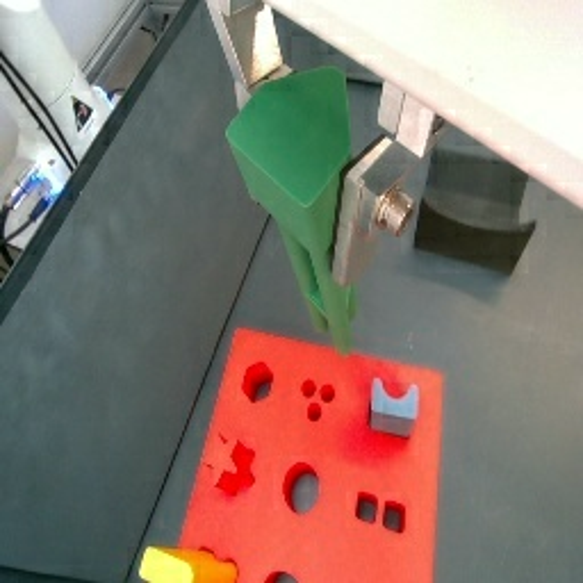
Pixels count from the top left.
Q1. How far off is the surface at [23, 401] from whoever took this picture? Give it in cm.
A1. 35.0 centimeters

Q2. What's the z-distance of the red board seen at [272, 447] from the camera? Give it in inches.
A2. 14.4 inches

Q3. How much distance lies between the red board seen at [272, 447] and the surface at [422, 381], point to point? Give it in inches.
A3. 6.4 inches

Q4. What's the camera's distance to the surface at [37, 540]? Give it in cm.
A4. 34.7 centimeters

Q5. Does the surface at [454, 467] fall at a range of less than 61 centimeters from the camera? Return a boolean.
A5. true

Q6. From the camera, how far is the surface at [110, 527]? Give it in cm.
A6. 38.3 centimeters

